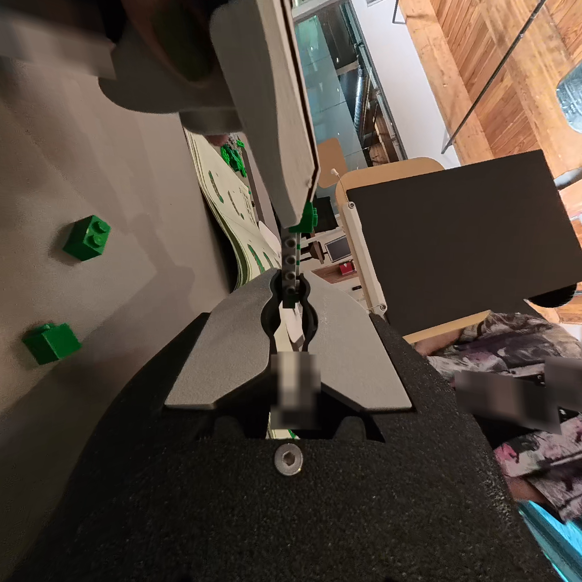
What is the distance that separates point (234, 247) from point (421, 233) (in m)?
0.381

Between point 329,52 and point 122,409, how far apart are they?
6.030 meters

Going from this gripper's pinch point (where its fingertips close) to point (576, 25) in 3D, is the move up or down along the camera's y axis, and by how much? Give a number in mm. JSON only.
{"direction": "up", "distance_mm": 2345}

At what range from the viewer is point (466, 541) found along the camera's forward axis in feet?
0.131

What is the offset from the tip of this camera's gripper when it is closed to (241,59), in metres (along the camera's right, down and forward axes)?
(-0.012, -0.046, -0.085)

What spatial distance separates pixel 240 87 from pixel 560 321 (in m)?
4.760

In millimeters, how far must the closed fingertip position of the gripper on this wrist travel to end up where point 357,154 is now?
4653

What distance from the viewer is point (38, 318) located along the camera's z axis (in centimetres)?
8.0

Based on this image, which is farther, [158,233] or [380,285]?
[380,285]

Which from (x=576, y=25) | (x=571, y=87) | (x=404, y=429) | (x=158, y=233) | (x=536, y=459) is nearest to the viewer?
(x=404, y=429)

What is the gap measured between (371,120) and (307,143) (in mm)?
5639

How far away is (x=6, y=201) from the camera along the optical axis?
0.266 feet

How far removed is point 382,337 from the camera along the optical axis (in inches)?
3.33

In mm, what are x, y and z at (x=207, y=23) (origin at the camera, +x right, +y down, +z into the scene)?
(-21, -68, 62)

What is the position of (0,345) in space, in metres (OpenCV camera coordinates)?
(-0.083, 0.016, 0.070)

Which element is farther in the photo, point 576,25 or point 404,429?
point 576,25

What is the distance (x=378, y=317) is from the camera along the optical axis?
0.307 feet

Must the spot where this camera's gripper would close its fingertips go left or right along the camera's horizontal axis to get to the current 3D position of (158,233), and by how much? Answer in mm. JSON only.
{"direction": "left", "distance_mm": 84}

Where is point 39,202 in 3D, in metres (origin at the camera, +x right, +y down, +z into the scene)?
(-0.094, -0.033, 0.091)

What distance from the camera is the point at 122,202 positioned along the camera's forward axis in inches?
5.18

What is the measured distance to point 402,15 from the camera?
3.964 m

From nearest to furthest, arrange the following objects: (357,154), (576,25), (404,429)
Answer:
(404,429), (576,25), (357,154)

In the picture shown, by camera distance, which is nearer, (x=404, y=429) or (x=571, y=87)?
(x=404, y=429)

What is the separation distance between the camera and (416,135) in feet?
12.457

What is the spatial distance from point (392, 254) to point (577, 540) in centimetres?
517.0

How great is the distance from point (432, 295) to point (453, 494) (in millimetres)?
462

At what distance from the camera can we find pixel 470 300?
0.452m
